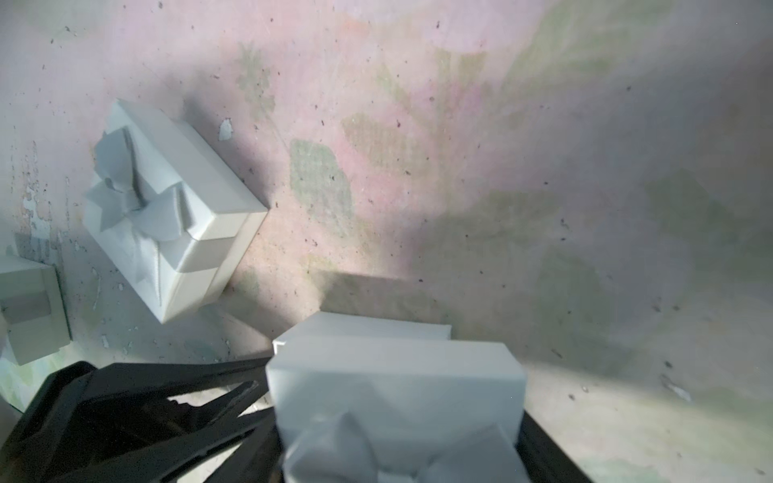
**Question:** Aligning with the white bow-topped box at (173, 217). Lateral correction? Vertical correction?
**Answer:** That's 9.3 cm to the left and 4.8 cm up.

**Question:** what's the forward distance to the white bow-topped box at (173, 217) from the fingertips along the approach axis
**Answer:** Approximately 4.6 cm.

